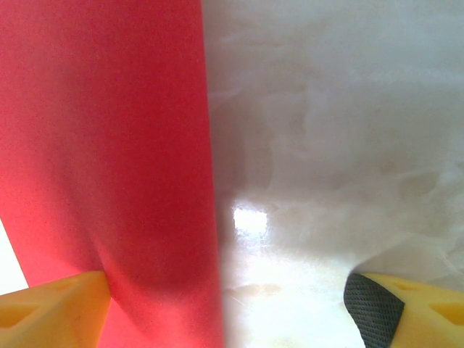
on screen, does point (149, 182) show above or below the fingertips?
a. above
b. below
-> a. above
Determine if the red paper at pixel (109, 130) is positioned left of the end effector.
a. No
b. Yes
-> b. Yes
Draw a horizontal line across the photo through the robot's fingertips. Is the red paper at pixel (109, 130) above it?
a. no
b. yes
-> b. yes
